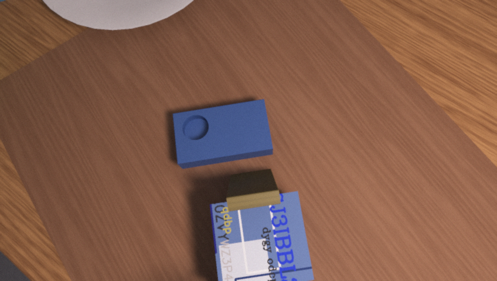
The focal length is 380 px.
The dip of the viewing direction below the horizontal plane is 72°.
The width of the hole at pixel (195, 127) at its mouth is 0.028 m.
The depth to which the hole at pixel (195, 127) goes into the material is 0.011 m.
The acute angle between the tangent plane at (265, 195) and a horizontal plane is 23°.
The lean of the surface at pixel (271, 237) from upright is 90°.
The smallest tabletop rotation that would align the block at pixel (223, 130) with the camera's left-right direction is 9°.
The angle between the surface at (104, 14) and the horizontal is 16°.
